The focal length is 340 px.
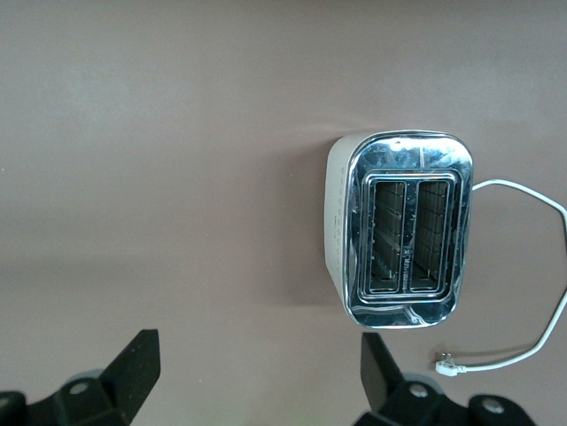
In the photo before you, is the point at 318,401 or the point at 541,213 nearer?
the point at 541,213

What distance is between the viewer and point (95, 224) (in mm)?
571

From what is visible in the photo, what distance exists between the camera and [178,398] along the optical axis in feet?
2.130

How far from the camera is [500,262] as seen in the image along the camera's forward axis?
0.619 meters

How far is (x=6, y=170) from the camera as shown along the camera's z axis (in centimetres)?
54.6

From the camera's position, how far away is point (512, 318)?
2.114 ft

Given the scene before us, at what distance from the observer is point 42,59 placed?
514 mm

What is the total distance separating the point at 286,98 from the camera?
54.3cm

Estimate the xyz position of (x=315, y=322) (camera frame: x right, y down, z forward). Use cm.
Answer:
(5.5, 19.8, 62.9)

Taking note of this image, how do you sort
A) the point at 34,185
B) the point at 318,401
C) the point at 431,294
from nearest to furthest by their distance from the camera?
the point at 431,294
the point at 34,185
the point at 318,401

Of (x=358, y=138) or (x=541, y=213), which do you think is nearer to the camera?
(x=358, y=138)

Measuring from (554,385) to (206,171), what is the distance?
2.600 ft

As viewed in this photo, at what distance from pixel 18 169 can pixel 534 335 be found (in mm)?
966

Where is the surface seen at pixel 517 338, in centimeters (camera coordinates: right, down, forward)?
(44.7, 23.9, 65.4)

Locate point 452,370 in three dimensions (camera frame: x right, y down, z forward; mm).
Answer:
(312, 292, 638)

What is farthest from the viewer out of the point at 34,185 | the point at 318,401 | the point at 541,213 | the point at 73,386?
the point at 318,401

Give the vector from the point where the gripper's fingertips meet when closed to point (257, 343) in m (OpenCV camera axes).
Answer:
(-0.042, 0.179, 0.469)

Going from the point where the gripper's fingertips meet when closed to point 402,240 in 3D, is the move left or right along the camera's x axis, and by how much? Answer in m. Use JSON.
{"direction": "right", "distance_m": 0.153}

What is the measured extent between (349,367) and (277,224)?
1.029ft

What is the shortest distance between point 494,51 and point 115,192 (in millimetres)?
654

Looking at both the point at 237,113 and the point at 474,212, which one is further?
the point at 474,212

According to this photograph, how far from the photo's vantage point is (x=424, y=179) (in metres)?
0.398

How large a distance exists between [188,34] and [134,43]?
83 mm

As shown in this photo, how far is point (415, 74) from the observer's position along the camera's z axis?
54.4 cm

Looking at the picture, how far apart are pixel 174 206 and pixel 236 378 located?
0.345 m

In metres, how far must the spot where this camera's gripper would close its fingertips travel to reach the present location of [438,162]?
0.320

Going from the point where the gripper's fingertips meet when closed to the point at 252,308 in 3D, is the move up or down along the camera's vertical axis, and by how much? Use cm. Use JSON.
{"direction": "down", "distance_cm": 10.9}
